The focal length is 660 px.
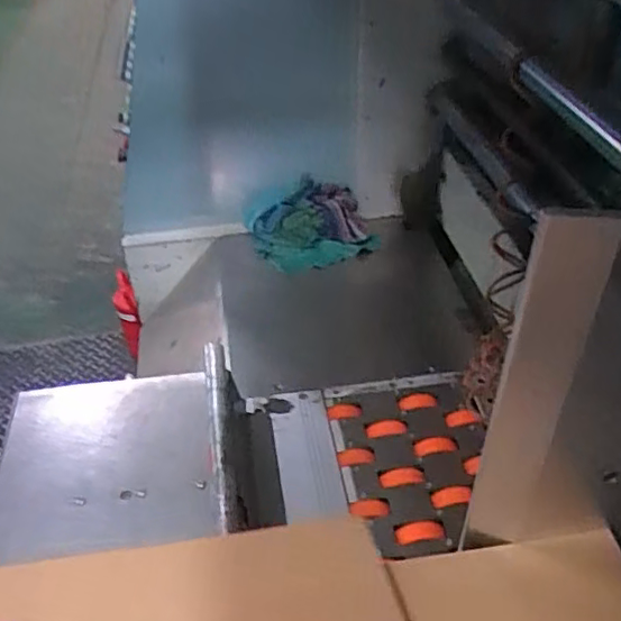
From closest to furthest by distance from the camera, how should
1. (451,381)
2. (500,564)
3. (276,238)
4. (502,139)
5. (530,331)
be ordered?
(530,331) → (500,564) → (502,139) → (451,381) → (276,238)

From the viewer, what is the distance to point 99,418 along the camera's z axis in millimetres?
994

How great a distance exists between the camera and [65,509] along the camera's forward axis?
0.87m

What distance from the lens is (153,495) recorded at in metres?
0.88

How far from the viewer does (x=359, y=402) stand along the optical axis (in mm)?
1162

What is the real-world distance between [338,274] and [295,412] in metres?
0.47

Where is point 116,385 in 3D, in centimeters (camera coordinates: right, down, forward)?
(-30.9, 12.0, 104.6)

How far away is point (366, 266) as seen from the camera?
1518mm

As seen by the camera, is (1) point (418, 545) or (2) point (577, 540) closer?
(2) point (577, 540)

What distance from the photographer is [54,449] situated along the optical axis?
0.95m

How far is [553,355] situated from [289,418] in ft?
1.89

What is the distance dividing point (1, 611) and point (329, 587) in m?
0.31

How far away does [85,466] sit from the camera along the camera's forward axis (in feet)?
3.02

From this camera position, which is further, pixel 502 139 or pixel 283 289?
pixel 283 289

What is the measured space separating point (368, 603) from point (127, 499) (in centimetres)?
37.2

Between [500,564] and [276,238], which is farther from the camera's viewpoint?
[276,238]

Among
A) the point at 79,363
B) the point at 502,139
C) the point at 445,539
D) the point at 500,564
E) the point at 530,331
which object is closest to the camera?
the point at 530,331

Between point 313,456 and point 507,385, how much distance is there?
1.513 feet

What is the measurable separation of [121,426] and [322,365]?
698 mm

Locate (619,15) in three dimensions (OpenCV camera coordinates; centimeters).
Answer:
(55.0, -52.6, 118.4)

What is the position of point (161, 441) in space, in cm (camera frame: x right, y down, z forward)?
(-21.8, 19.2, 96.1)

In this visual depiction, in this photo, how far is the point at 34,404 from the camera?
100.3 cm

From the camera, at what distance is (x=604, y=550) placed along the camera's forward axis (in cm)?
76.4
